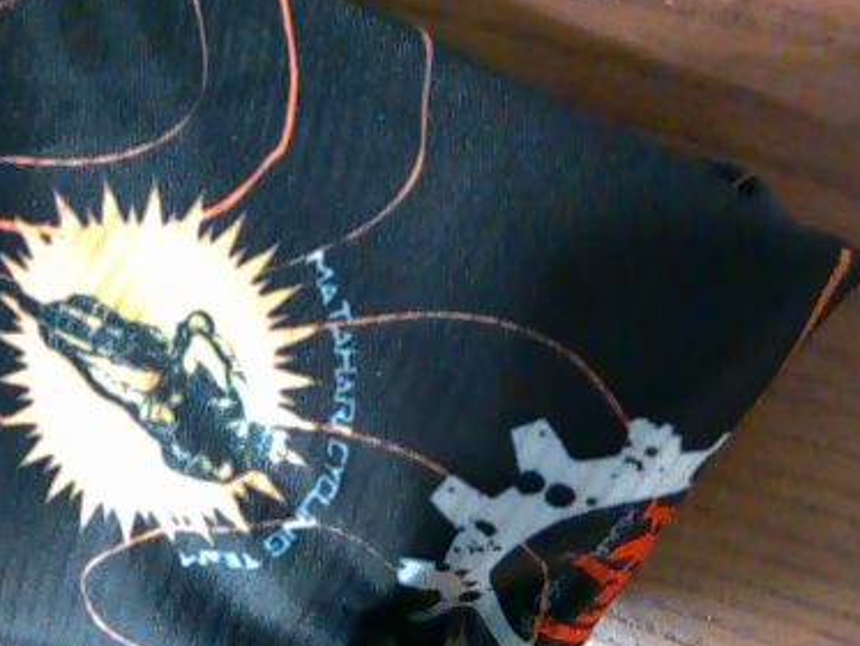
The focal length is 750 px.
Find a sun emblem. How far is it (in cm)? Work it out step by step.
Location: (148, 337)
Edge pixels: (155, 194), (155, 524)
Span in the image = 524 - 194 = 330 px
True span ≈ 4.2 cm
Depth = focal length * true span / span in the image = 750 * 4.2 / 330 = 9.5 cm
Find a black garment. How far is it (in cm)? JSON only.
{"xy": [19, 614], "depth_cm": 10.8}
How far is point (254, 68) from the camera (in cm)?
7.8
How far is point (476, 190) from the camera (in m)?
0.076
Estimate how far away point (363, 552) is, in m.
0.089
